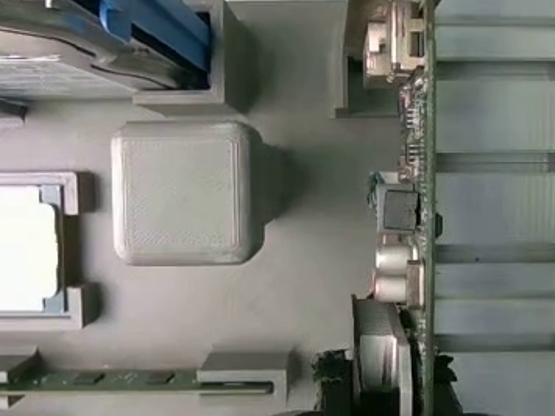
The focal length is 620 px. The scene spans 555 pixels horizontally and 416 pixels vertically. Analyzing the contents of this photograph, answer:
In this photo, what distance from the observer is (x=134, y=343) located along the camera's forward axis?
273mm

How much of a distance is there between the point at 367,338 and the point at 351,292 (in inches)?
5.09

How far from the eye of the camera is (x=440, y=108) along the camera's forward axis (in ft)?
0.843

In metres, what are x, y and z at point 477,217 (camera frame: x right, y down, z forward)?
(0.087, 0.004, 0.258)

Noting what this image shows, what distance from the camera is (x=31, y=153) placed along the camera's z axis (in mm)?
272

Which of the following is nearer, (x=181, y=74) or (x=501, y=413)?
(x=181, y=74)

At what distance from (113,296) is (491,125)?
0.178 meters

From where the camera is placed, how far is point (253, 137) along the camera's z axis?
0.129 meters

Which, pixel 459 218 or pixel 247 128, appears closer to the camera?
pixel 247 128

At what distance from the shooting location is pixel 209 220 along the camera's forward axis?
123 mm

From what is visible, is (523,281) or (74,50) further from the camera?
(523,281)

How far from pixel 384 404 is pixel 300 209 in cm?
14.5

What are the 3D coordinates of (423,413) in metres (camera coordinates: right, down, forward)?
(0.029, 0.041, 0.119)

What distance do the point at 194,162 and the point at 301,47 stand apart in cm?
14.9

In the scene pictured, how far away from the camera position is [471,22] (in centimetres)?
25.3

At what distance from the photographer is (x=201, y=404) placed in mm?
247

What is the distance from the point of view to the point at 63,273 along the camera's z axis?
26.1 centimetres

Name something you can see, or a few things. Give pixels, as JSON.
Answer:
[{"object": "gpu", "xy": [417, 208]}]
